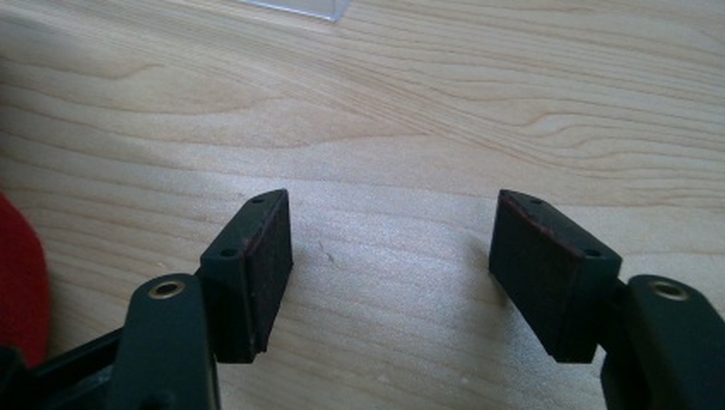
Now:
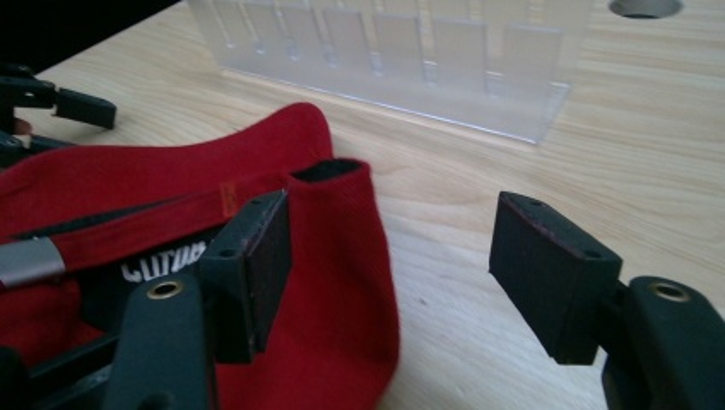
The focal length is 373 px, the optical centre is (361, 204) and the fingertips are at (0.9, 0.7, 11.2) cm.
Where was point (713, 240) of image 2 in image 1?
[523, 123]
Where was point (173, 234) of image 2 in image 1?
out of view
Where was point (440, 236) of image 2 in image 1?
[195, 161]
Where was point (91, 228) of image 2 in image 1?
out of view
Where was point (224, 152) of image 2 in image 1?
out of view
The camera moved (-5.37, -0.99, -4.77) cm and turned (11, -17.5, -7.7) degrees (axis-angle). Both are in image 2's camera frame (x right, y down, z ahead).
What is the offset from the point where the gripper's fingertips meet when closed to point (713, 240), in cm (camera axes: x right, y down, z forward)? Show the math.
Match in image 1: (523, 123)
Lens distortion: small, but the point shifts too little to triangulate reliably
Depth by eye ≈ 16.0 cm
Right of the camera = (x − centre x) × depth ÷ focal length = (713 − 361) × 16.0 ÷ 373 = 15.1 cm
Down from the camera = (y − centre y) × depth ÷ focal length = (240 − 204) × 16.0 ÷ 373 = 1.5 cm
From the fingertips = (right, down, depth) − fingertips = (15.1, 1.5, 16.0) − (0.9, 0.7, 11.2) = (14.2, 0.8, 4.8) cm
Between the fingers? no
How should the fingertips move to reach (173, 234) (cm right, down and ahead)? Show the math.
Match in image 1: out of view, so can't triangulate
Depth by eye ≈ 19.0 cm
Right of the camera = (x − centre x) × depth ÷ focal length = (173 − 361) × 19.0 ÷ 373 = -9.6 cm
Down from the camera = (y − centre y) × depth ÷ focal length = (234 − 204) × 19.0 ÷ 373 = 1.5 cm
From the fingertips = (right, down, depth) − fingertips = (-9.6, 1.5, 19.0) − (0.9, 0.7, 11.2) = (-10.5, 0.8, 7.8) cm
Between the fingers? no
